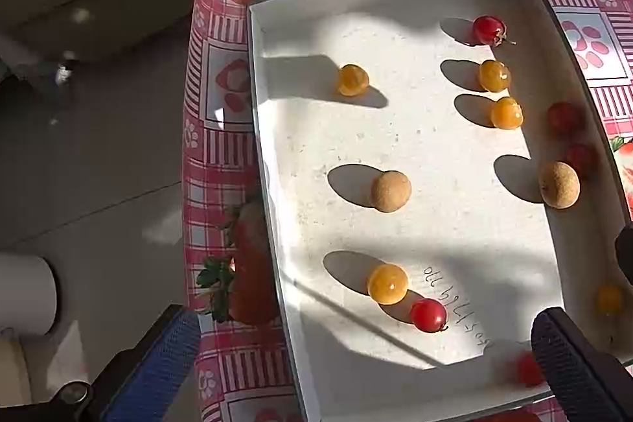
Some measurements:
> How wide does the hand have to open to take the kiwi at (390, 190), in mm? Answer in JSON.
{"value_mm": 24}
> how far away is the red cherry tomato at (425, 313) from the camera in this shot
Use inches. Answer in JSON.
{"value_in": 8.5}
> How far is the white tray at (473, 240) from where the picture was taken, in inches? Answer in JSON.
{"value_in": 9.4}
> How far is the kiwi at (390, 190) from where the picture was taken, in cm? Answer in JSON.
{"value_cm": 22.7}
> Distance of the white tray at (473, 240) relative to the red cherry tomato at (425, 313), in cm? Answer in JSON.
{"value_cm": 5.4}
